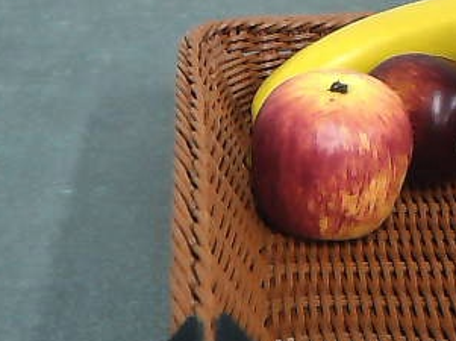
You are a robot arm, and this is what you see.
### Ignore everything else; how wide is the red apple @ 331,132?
approx. 6.7 centimetres

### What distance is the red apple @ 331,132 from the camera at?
approx. 27.8 centimetres

